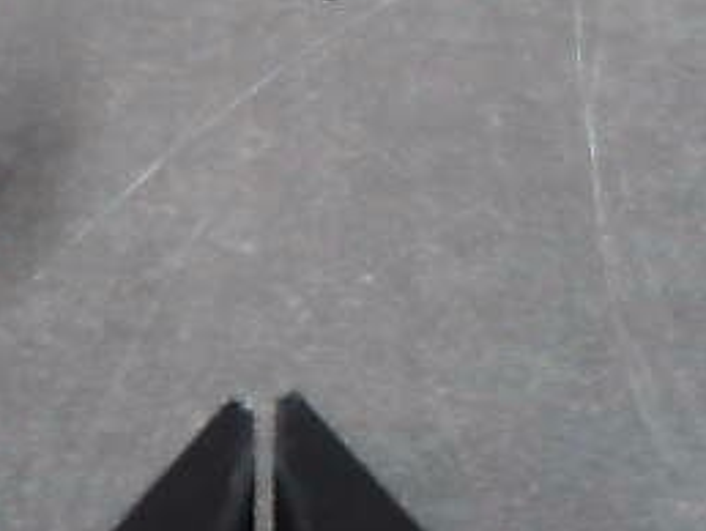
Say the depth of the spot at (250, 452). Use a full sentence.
Seen from the camera, the spot at (250, 452) lies at a depth of 112 mm.
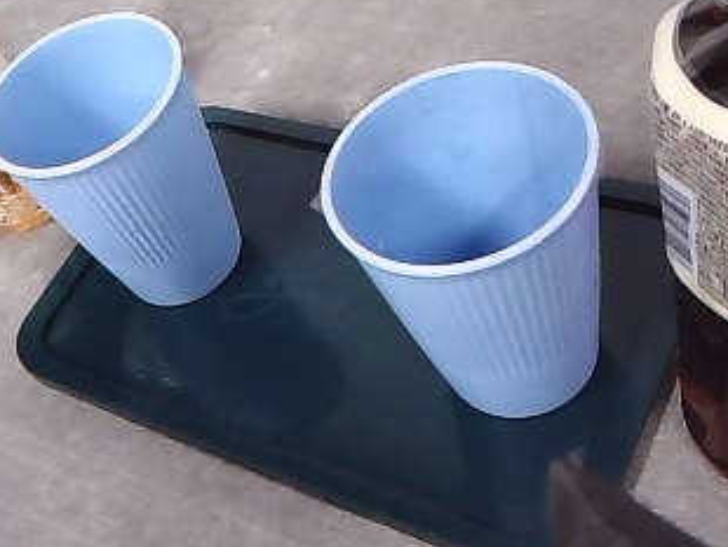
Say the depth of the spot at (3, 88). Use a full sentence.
Seen from the camera, the spot at (3, 88) lies at a depth of 399 mm.
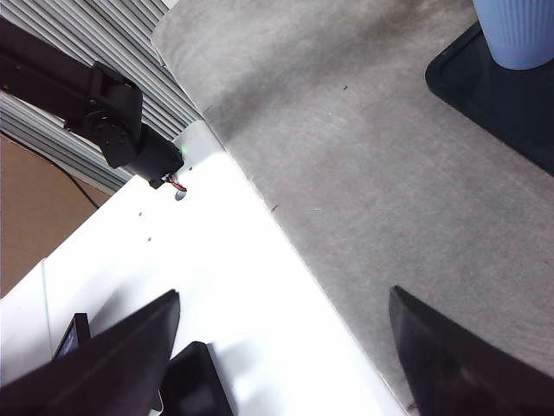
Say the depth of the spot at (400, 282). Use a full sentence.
Seen from the camera, the spot at (400, 282) lies at a depth of 312 mm.
